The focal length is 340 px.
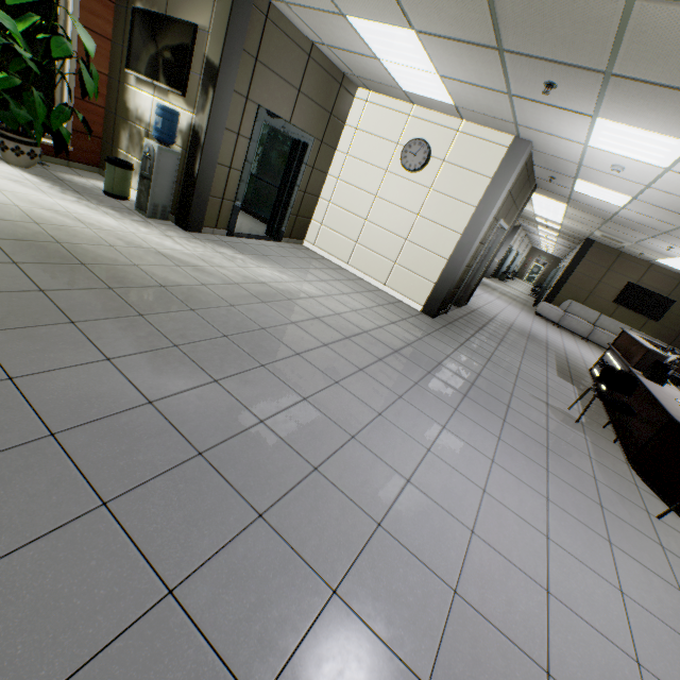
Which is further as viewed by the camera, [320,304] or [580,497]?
[320,304]

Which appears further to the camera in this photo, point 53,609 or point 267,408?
point 267,408

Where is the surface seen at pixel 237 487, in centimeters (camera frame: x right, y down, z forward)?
(-56, 80, 185)

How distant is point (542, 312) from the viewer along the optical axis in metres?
13.3

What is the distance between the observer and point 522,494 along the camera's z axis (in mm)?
2814

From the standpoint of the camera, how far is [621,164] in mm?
4785

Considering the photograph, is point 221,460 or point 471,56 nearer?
point 221,460

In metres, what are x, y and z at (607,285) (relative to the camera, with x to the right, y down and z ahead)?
(9.97, -2.04, 12.69)

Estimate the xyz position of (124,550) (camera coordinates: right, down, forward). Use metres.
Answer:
(-0.89, 0.87, 1.40)

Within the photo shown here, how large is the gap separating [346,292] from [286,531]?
4.62 metres

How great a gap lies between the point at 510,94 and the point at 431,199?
226 cm

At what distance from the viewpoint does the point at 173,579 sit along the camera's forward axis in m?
1.38

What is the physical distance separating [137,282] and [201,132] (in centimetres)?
283

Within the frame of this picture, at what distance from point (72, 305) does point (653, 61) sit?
4885 millimetres

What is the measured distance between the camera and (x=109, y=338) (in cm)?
250

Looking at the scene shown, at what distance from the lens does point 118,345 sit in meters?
2.47

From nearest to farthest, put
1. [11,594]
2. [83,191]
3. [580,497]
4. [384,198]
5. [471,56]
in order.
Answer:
[11,594]
[580,497]
[471,56]
[83,191]
[384,198]

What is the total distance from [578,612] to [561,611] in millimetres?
138

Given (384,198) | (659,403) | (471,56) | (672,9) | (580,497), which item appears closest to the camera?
(672,9)

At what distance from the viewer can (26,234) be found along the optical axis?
3.35 m

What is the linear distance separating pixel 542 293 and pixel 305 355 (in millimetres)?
15763

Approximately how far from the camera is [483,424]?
3643 mm

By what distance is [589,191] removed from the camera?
267 inches
